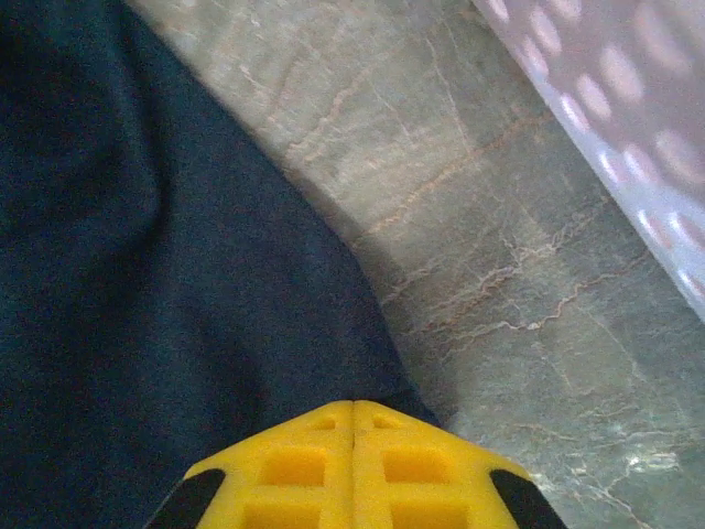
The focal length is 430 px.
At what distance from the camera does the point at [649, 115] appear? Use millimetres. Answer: 64
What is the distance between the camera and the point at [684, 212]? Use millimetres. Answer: 72
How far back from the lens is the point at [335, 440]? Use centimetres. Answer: 7
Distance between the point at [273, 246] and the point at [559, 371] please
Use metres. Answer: 0.09
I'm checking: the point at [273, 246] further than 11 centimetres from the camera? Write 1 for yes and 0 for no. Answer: 1
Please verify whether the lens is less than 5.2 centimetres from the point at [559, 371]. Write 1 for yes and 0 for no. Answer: 0
